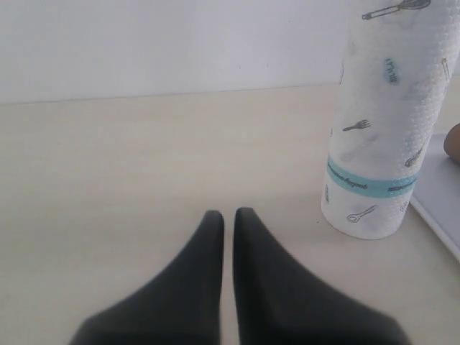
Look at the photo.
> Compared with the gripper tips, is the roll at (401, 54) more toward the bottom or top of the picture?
top
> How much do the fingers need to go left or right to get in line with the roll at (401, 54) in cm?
right 11.9
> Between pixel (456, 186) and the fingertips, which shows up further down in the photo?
the fingertips
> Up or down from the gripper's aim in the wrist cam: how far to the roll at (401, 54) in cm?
up 5.1
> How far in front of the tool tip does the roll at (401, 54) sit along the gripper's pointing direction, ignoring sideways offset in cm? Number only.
15.8
